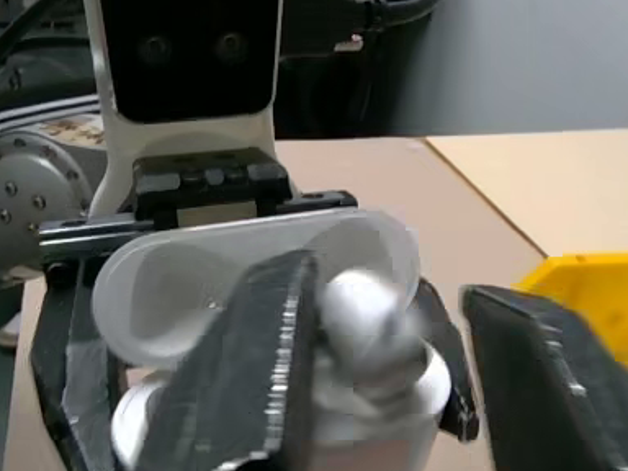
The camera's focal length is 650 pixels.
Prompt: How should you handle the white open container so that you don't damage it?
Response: Grip it gently and keep it steady.

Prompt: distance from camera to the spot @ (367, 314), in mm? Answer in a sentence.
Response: Relative to the camera, the spot @ (367, 314) sits at a depth of 95 millimetres.

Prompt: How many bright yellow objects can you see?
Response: One.

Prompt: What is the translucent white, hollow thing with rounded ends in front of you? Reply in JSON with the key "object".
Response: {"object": "open plastic case"}

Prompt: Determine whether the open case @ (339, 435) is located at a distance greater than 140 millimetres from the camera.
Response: No.

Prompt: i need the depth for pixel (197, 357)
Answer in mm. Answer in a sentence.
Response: From the viewpoint of this photo, pixel (197, 357) is 69 millimetres away.

